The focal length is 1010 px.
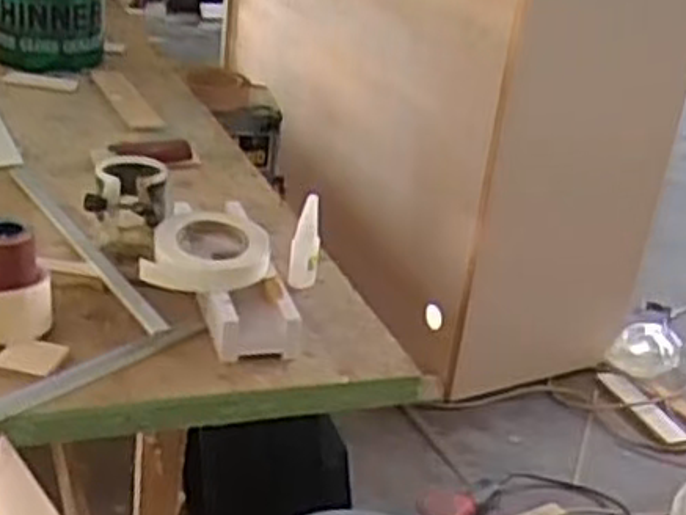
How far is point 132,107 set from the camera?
1583 mm

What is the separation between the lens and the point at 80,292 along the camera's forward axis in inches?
39.23

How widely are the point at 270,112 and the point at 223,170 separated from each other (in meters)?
0.84

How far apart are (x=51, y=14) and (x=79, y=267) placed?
797mm

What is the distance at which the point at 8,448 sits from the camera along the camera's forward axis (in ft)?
2.62

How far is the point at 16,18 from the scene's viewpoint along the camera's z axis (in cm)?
167.8

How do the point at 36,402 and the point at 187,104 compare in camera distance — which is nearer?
the point at 36,402

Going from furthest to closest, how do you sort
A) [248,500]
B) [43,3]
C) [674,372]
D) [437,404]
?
[674,372], [437,404], [43,3], [248,500]

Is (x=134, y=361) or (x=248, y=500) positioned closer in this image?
(x=134, y=361)

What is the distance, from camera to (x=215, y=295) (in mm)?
954

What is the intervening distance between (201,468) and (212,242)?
470 mm

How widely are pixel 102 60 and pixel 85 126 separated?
1.129 feet

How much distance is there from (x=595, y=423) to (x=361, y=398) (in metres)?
1.65

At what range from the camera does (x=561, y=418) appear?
2.46 m

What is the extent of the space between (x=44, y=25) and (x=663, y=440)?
1724 mm

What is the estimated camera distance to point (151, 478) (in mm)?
1246

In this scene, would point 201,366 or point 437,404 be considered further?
point 437,404

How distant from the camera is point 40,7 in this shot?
5.431 feet

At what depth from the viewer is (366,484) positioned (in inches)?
86.20

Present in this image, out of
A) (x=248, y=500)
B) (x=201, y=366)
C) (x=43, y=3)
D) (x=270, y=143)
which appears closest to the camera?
(x=201, y=366)

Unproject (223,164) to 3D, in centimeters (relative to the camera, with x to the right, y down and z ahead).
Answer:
(-16.0, -12.5, 135.1)

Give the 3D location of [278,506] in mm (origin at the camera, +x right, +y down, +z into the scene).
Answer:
(-95, 367, 1485)

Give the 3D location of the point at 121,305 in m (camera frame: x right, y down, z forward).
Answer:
(-0.209, 0.045, 0.951)
